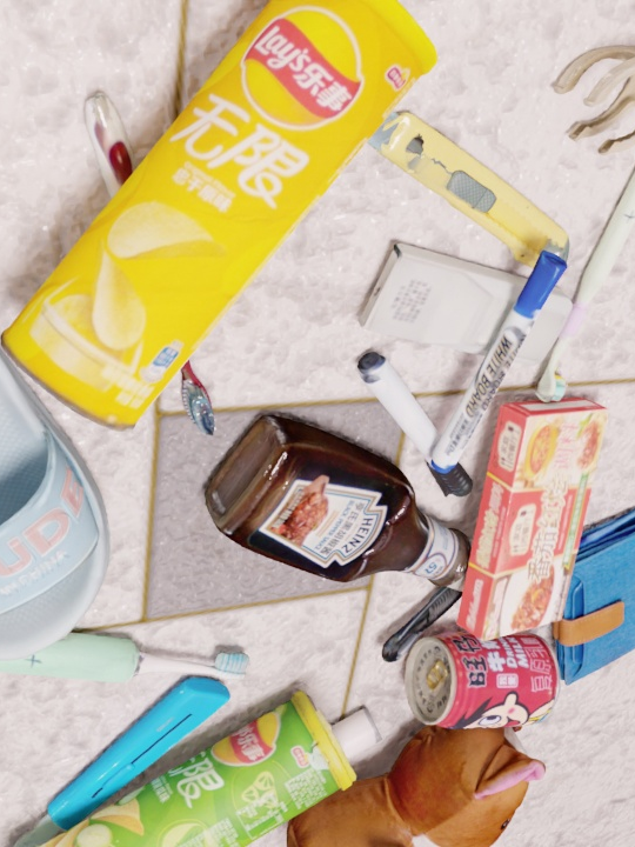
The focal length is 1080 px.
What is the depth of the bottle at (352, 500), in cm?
64.7
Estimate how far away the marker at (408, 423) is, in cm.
63.8
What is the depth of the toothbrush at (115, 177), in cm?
51.6
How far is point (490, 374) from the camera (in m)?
0.59
